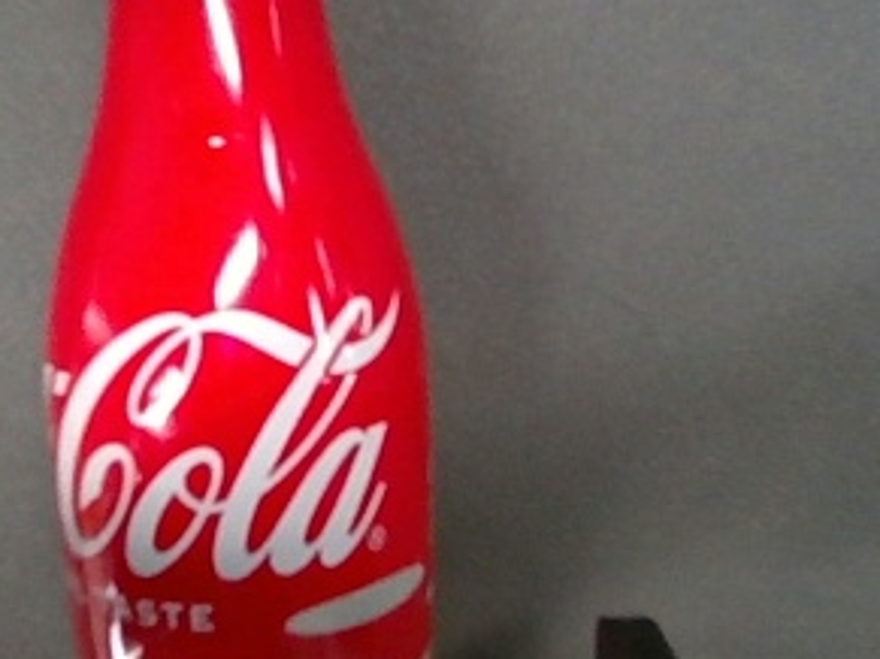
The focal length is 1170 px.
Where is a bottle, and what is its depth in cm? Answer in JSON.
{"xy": [234, 376], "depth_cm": 13.6}
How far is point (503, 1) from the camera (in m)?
0.18
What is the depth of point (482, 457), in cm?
18.9
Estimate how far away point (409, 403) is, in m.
0.15
